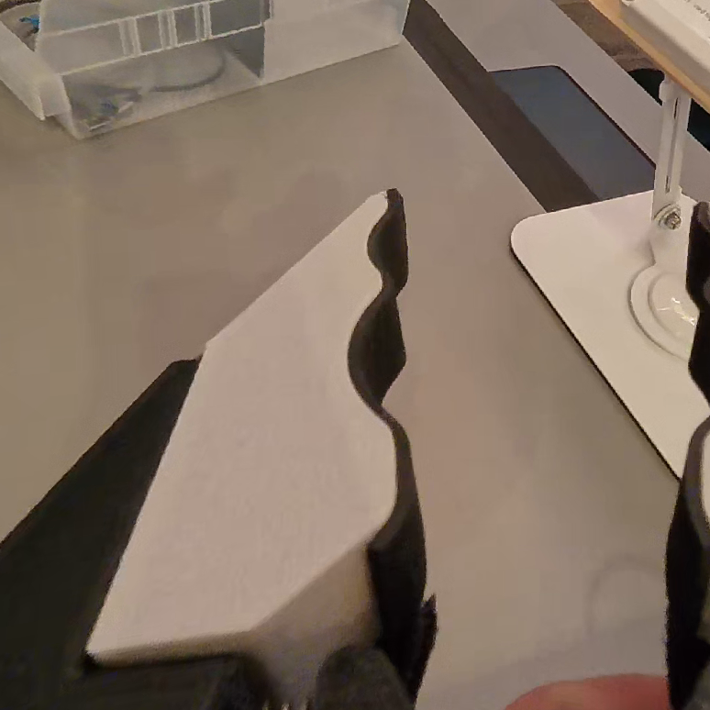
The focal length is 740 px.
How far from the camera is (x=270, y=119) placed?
0.536 metres

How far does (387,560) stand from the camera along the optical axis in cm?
7.4

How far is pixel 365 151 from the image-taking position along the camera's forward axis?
52.0 centimetres

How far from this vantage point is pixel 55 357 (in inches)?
15.98

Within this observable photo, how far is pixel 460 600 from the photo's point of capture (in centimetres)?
33.3

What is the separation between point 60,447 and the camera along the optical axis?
1.232 feet

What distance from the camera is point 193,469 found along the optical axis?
0.085 meters

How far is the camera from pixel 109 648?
71 millimetres

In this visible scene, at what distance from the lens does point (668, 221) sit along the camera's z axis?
462 millimetres
